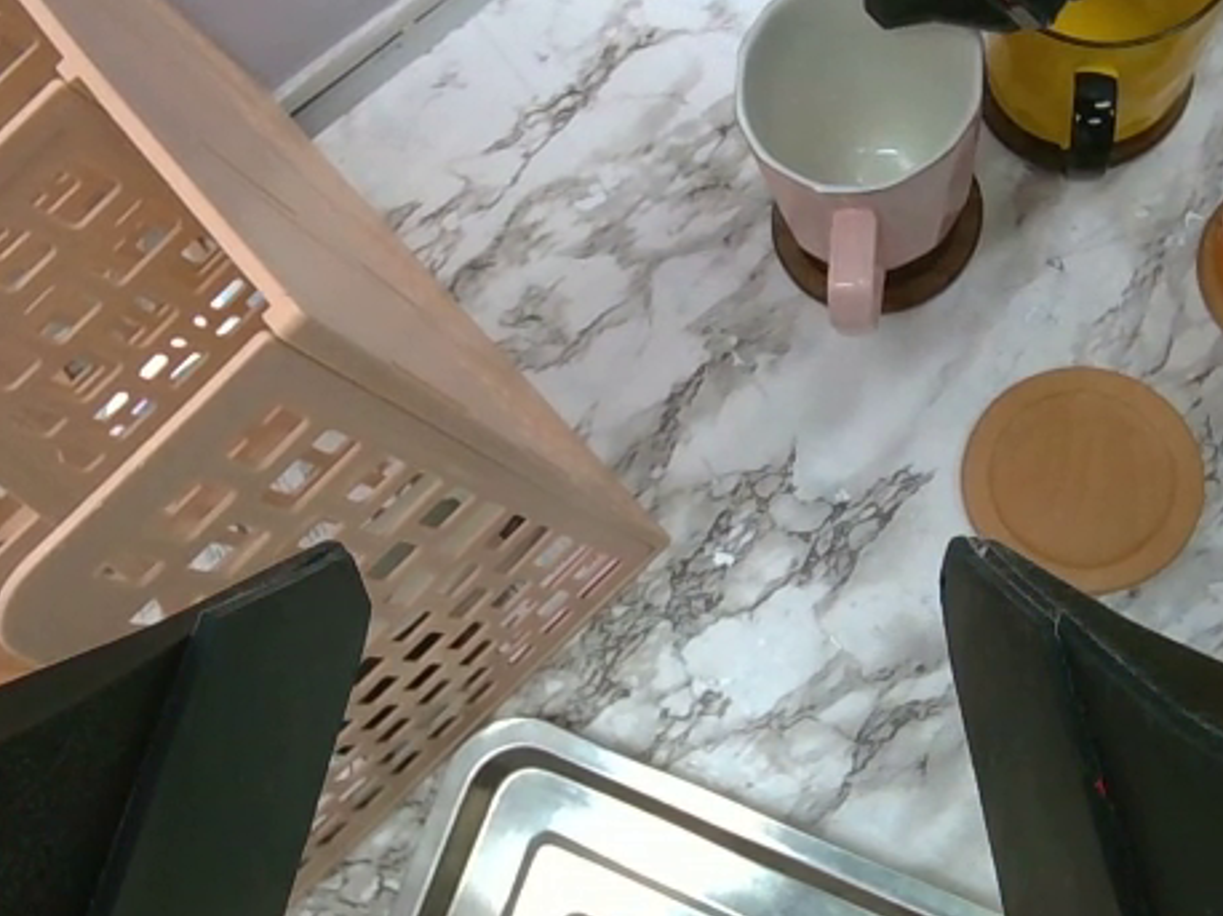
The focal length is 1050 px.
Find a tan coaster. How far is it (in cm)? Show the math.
Position in the image: (1080, 474)
Edge pixels: (984, 413), (1192, 533)
Apparent size = √((1192 - 984)² + (533 - 413)²) = 240 px
Physical size ≈ 9.0 cm
Depth = focal length × physical size / apparent size = 1050 × 9.0 / 240 = 39.4 cm
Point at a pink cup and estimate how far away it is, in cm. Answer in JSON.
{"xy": [861, 110], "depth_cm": 38.7}
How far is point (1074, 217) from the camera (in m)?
0.439
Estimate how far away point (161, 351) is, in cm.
28.0
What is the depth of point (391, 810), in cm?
43.9
